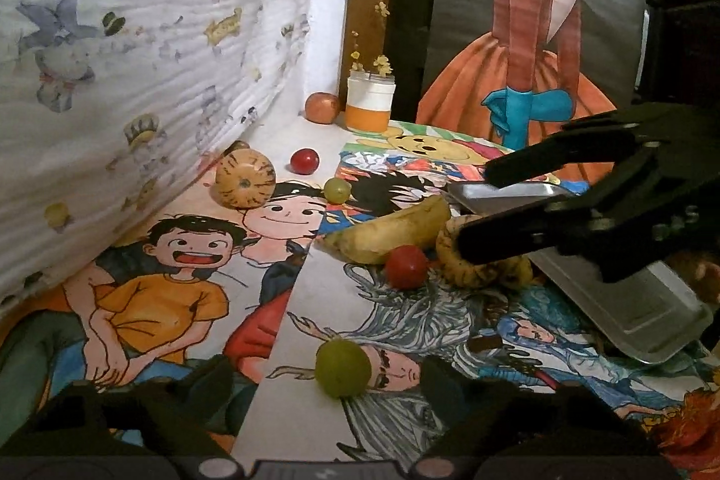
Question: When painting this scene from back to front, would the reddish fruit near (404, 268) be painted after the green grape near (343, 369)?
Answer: no

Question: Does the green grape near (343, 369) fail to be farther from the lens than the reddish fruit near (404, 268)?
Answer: yes

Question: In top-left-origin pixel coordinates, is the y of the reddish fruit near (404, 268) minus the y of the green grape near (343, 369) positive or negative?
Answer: negative

